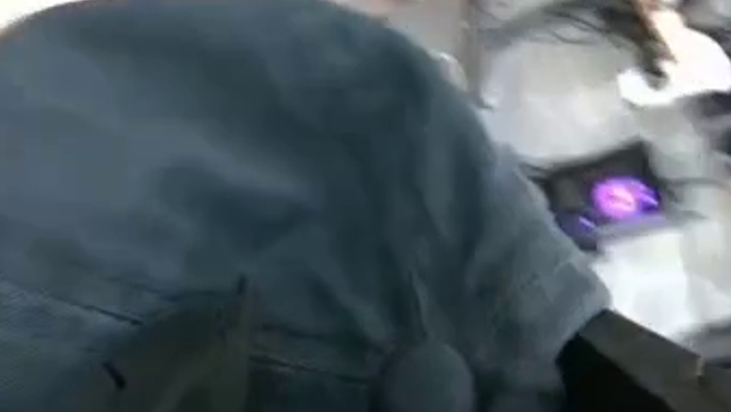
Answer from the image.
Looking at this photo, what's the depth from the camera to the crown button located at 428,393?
3.4 in.
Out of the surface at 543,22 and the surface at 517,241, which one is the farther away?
The surface at 543,22.
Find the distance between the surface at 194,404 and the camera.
2.8 in.
